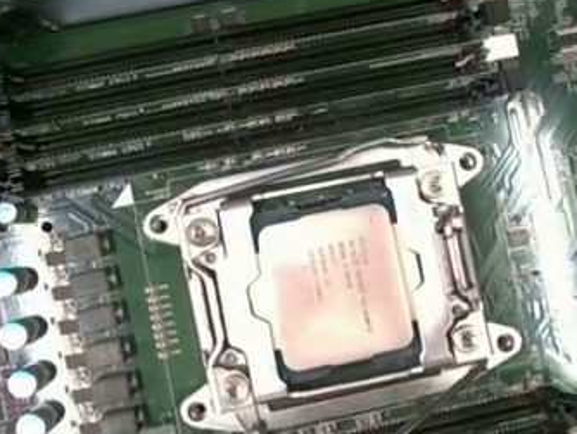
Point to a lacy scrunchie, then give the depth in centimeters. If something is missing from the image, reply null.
null

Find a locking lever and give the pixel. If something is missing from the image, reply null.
439,393

